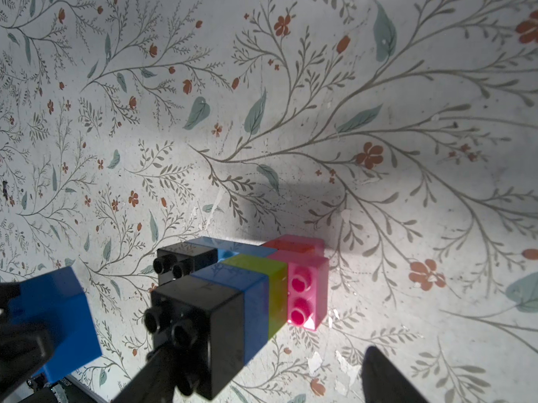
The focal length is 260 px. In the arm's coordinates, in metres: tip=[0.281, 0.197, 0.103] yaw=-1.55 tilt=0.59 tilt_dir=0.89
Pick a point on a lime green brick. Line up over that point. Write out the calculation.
Lime green brick: pixel (270, 267)
Spot straight below the gripper: (310, 314)
Error right in the picture ≈ -0.016 m
Error up in the picture ≈ 0.023 m
Picture right, in the arm's axes = (cos(yaw), sin(yaw)) = (cos(-1.55), sin(-1.55)) = (0.021, -1.000)
Picture up, in the arm's axes = (-sin(yaw), cos(yaw)) = (1.000, 0.021)
Move = error right × picture right + error up × picture up = -0.016 × (0.021, -1.000) + 0.023 × (1.000, 0.021) = (0.023, 0.016) m
New position = tip + move = (0.281, 0.197) + (0.023, 0.016) = (0.304, 0.213) m
Distance to move = √(0.023² + 0.016²) = 0.028 m
Already lined up (within 0.02 m)? 0.028 ≥ 0.02, so no
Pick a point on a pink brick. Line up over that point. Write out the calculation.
Pink brick: pixel (305, 266)
Spot straight below the gripper: (310, 314)
Error right in the picture ≈ -0.003 m
Error up in the picture ≈ 0.022 m
Picture right, in the arm's axes = (cos(yaw), sin(yaw)) = (cos(-1.55), sin(-1.55)) = (0.021, -1.000)
Picture up, in the arm's axes = (-sin(yaw), cos(yaw)) = (1.000, 0.021)
Move = error right × picture right + error up × picture up = -0.003 × (0.021, -1.000) + 0.022 × (1.000, 0.021) = (0.022, 0.003) m
New position = tip + move = (0.281, 0.197) + (0.022, 0.003) = (0.303, 0.200) m
Distance to move = √(0.022² + 0.003²) = 0.022 m
Already lined up (within 0.02 m)? 0.022 ≥ 0.02, so no
